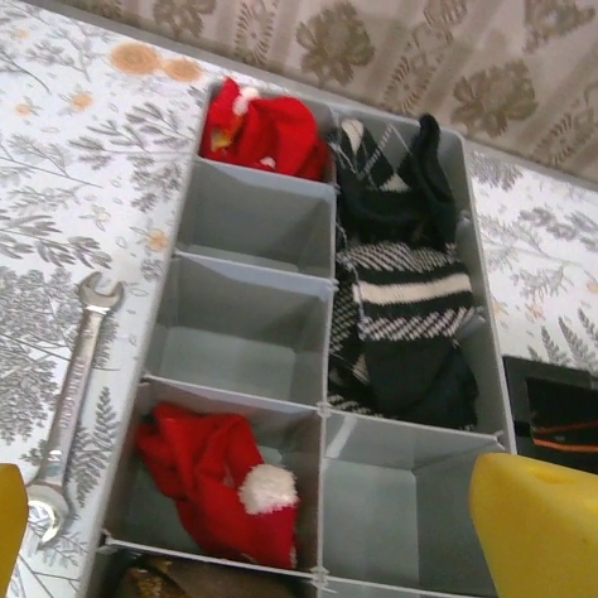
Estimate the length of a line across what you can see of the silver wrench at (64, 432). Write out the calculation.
True size ≈ 12.1 cm
Edges: (45, 513), (98, 293)
Size in pixels = √((98 − 45)² + (513 − 293)²) = 226 px
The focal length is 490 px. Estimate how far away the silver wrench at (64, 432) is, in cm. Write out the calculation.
Distance = focal length × true size / size in pixels = 490 × 12.1 / 226 = 26.2 cm
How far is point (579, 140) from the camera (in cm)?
41.4
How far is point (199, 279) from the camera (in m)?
0.240
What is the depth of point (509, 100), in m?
0.405
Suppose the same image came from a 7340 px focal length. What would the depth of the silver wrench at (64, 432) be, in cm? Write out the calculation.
Distance = focal length × true size / size in pixels = 7340 × 12.1 / 226 = 393.0 cm
